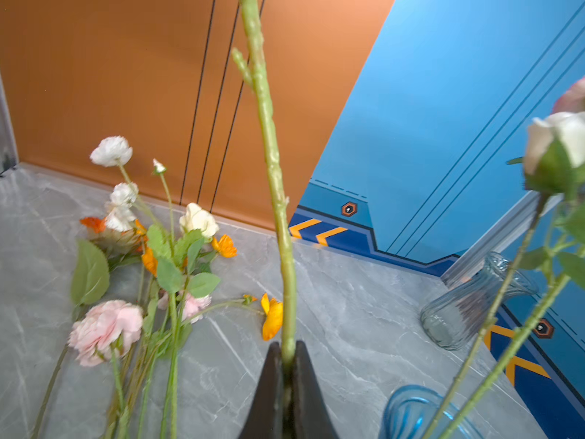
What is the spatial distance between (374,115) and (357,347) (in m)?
0.44

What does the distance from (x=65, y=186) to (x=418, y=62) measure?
0.72 m

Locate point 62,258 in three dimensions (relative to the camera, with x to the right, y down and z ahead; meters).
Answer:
(-0.360, 0.057, 0.378)

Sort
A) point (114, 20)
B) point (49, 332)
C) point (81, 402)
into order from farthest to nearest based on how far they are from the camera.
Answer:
point (114, 20)
point (49, 332)
point (81, 402)

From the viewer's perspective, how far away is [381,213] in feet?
2.22

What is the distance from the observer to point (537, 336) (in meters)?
0.62

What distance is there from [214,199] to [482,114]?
2.070 feet

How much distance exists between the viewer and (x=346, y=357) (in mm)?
457

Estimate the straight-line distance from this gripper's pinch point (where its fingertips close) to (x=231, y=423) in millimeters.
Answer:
307

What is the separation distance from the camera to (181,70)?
1.428ft

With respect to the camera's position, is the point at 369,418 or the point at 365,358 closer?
the point at 369,418

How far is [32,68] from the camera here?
41.1 cm

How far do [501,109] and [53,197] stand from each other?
3.031ft

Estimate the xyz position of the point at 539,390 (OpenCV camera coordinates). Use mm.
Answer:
(578, 372, 594)

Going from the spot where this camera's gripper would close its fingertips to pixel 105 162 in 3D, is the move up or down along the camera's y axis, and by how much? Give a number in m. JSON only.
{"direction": "up", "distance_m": 0.138}

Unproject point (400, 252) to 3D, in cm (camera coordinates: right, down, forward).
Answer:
(33.4, 9.4, 77.2)

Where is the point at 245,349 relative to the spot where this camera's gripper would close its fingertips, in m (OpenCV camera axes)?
(-0.073, 0.144, 0.298)

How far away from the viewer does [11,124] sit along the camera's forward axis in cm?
45.8

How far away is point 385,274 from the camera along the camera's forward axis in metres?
0.70

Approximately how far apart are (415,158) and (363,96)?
7.93 inches

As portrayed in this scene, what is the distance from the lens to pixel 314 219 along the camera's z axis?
66.6 centimetres

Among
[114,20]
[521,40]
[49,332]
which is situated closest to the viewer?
[49,332]

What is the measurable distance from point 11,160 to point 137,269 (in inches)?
14.54

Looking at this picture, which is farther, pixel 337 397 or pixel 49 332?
pixel 337 397

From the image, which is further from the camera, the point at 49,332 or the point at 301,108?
the point at 301,108

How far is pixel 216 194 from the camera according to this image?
592 mm

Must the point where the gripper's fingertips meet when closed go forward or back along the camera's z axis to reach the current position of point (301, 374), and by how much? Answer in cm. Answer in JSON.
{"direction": "back", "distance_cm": 1.9}
